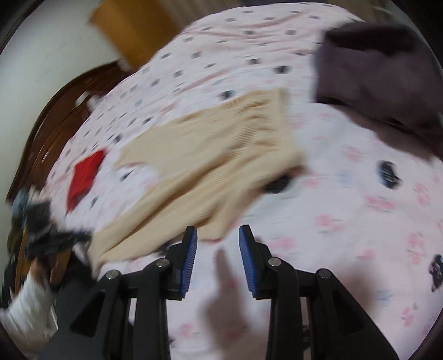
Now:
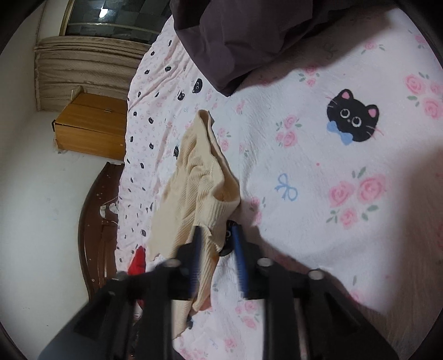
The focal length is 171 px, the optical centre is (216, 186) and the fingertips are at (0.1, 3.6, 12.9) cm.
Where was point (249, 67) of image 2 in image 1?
[351, 104]
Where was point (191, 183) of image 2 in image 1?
[246, 127]
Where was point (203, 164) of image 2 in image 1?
[271, 123]
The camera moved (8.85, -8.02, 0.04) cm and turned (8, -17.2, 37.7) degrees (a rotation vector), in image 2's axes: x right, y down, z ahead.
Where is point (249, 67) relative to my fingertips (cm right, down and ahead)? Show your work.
In image 1: (351, 104)
Lens distortion: too large to triangulate
Estimated depth ≈ 11.1 cm
Right of the camera ≈ 2.6 cm
Down from the camera ≈ -9.5 cm
From the fingertips = (right, down, depth) - fingertips = (2.6, -9.5, 11.1) - (0.1, 3.6, 12.9) = (2.5, -13.1, -1.8) cm
Would closing now pinch that exact spot? no
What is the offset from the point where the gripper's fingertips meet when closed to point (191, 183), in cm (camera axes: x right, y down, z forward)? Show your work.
In image 1: (246, 127)
Lens distortion: small
With the camera's turn undone = (246, 127) rotated by (-8, 17.2, -37.7) degrees = (259, 126)
Disparity in x = 259 - 191 = 68 px
Pixels from centre = 259 - 216 = 43 px
Depth = (focal length × move right - pixels from centre × move ahead) / disparity = (171 × 8.85 - 43 × 0.04) / 68 = (1513.35 - 1.72) / 68 = 1511.63 / 68 = 22.2 cm
Right of the camera = (x - centre x) × depth / focal length = (191 - 216) × 22.2 / 171 = -3.2 cm
Down from the camera = (y - centre y) × depth / focal length = (183 - 186) × 22.2 / 171 = -0.4 cm
From the fingertips = (right, down, depth) - fingertips = (-3.2, -0.4, 22.2) - (0.1, 3.6, 12.9) = (-3.3, -4.0, 9.3) cm
Would closing now pinch that exact spot? no
